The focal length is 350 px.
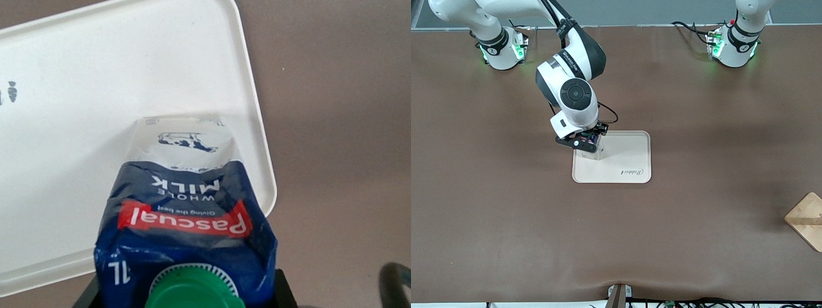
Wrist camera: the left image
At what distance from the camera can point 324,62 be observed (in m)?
0.30

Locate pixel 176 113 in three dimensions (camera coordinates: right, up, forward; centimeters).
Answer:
(-2.4, 3.5, 30.0)

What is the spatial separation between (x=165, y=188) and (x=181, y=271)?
5.4cm

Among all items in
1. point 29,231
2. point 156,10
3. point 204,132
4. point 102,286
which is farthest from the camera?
point 29,231

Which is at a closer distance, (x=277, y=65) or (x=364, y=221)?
(x=277, y=65)

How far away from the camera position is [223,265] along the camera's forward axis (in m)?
0.12

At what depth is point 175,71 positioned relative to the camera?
0.950 feet

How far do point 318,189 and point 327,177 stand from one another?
15 millimetres

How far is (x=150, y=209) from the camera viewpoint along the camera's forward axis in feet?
0.47

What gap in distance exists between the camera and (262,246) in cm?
12.7

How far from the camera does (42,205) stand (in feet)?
1.04

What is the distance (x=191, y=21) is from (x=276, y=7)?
7.2 cm

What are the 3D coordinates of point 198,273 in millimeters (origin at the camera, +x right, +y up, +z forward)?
(-2, -39, 113)

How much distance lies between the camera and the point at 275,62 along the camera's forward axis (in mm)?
299

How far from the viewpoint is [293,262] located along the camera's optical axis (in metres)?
0.36

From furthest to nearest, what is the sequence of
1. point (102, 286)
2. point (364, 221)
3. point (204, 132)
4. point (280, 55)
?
1. point (364, 221)
2. point (280, 55)
3. point (204, 132)
4. point (102, 286)

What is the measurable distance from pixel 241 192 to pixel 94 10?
199 millimetres

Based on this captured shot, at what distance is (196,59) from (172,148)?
0.10 metres

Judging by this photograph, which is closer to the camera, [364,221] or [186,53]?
[186,53]

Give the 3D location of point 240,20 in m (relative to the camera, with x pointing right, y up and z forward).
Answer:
(0.028, 0.107, 0.279)

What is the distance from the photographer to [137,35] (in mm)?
280

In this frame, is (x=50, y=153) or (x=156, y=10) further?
(x=50, y=153)

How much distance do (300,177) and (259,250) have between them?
219 mm
